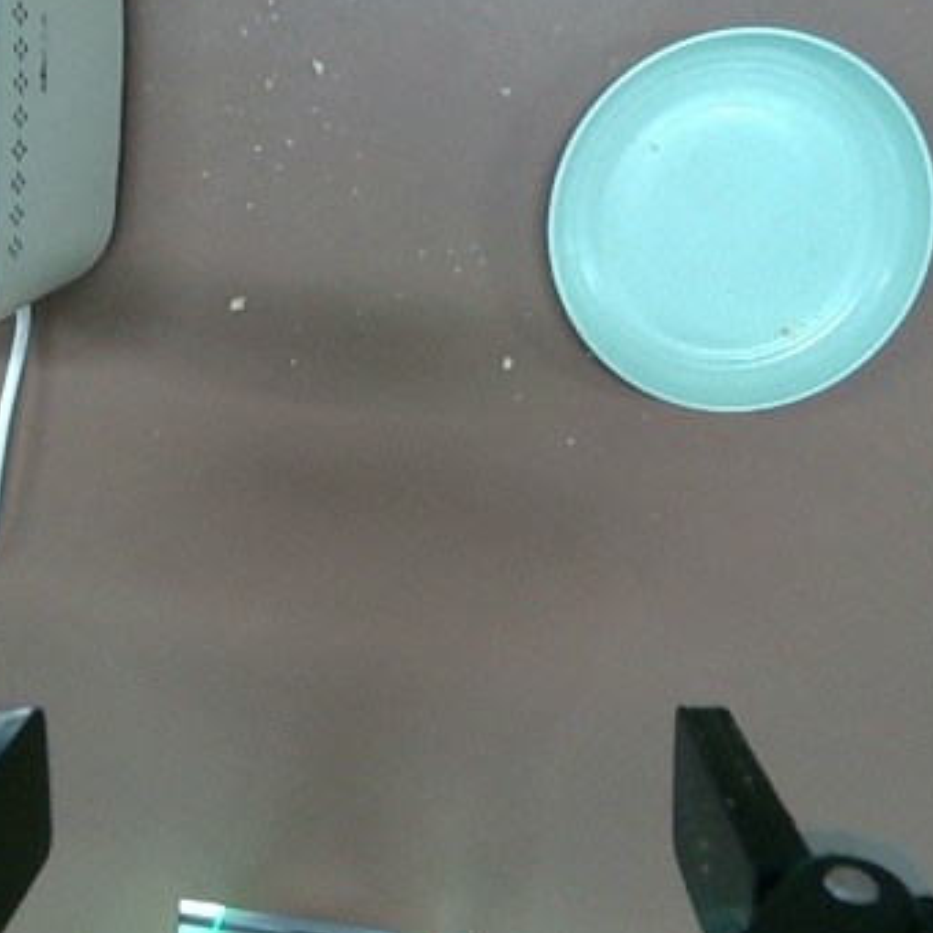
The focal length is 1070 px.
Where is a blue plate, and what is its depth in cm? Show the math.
Location: (742, 198)
Edges: (743, 28), (743, 410)
Size in pixels = 410 - 28 = 382 px
True size ≈ 19.8 cm
Depth = focal length * true size / size in pixels = 1070 * 19.8 / 382 = 55.5 cm
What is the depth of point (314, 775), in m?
0.652
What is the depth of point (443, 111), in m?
0.555
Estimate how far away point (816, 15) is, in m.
0.538
